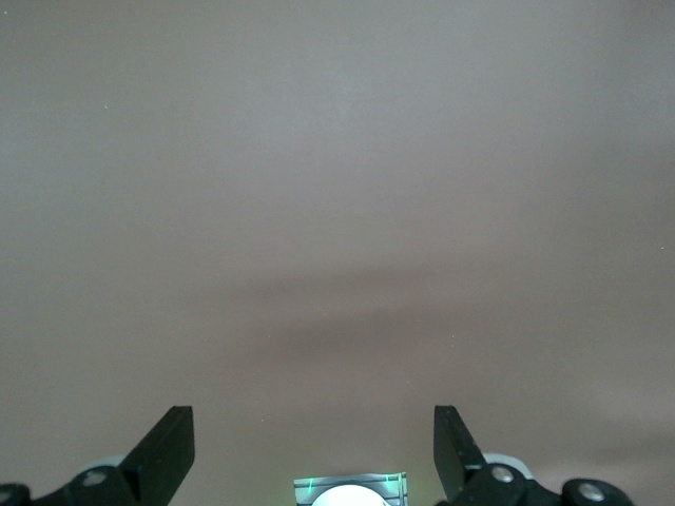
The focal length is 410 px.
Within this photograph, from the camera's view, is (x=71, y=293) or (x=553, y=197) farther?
(x=71, y=293)

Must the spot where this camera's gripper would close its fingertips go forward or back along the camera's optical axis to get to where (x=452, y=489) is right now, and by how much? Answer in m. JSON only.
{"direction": "back", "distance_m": 0.046}

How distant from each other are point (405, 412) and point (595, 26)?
24.82 inches

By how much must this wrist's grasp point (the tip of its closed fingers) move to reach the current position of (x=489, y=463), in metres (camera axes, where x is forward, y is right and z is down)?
(-0.051, 0.052, -0.005)

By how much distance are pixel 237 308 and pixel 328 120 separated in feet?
1.03

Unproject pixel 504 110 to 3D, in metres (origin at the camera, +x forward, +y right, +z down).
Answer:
(0.574, 0.232, -0.209)

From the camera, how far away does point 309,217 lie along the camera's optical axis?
61.0 centimetres

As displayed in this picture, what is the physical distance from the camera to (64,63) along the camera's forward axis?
56.9 centimetres

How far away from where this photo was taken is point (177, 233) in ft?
2.03

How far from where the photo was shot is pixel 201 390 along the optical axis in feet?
2.20

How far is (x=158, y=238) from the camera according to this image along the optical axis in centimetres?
61.9

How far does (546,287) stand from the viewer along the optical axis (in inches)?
24.69

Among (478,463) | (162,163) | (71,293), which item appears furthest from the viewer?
(71,293)

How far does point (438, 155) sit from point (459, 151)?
0.03 m

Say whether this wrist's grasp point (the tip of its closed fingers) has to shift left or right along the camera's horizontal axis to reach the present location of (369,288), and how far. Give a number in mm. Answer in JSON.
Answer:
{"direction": "right", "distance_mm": 55}

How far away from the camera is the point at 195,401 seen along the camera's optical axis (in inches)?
26.57

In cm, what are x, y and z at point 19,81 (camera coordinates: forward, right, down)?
(57.5, -45.5, -24.9)

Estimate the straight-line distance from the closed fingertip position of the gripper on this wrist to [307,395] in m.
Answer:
0.53

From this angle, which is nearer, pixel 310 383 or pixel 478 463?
pixel 478 463

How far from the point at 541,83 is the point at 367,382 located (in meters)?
0.51

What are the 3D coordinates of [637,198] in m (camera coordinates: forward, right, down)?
(0.598, 0.438, -0.087)

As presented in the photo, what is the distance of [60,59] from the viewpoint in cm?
56.8

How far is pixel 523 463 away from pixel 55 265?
32.72 inches

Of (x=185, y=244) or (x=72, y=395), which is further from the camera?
(x=72, y=395)

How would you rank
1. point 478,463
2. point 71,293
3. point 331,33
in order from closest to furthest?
point 478,463
point 331,33
point 71,293

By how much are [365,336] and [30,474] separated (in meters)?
0.64

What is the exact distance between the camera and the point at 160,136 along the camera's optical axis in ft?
1.93
